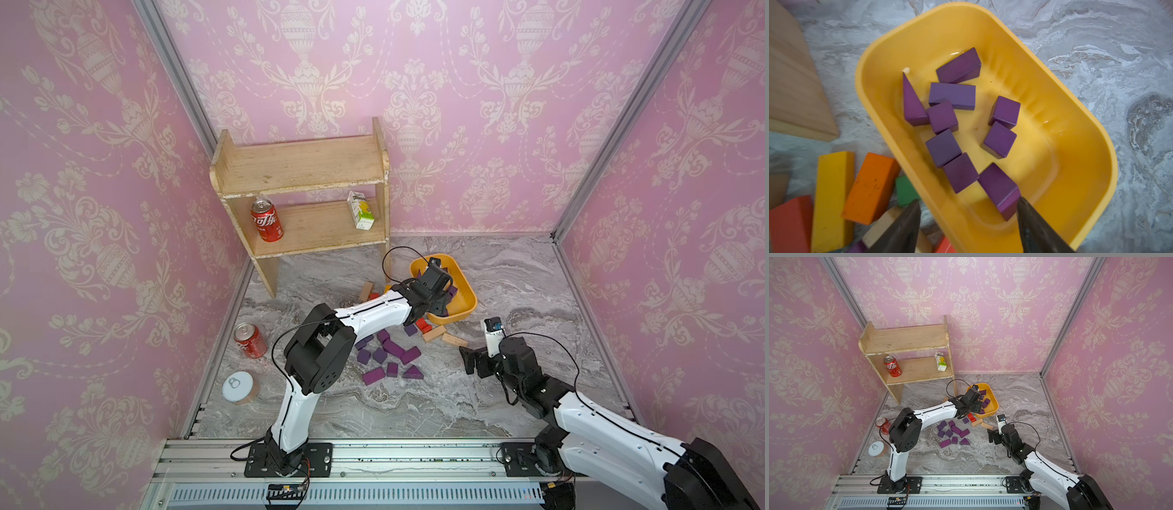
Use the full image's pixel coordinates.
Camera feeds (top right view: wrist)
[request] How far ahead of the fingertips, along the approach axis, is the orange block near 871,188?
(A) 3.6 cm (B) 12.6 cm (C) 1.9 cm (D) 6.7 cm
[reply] A
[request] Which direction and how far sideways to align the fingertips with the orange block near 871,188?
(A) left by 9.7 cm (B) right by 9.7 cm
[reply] A
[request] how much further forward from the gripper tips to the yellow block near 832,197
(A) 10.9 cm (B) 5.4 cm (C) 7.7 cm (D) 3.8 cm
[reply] D
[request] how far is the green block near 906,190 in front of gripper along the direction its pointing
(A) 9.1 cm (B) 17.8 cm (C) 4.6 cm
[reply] C
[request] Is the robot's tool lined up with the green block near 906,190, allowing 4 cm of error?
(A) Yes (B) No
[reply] B
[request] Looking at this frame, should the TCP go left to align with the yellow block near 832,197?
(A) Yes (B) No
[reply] A
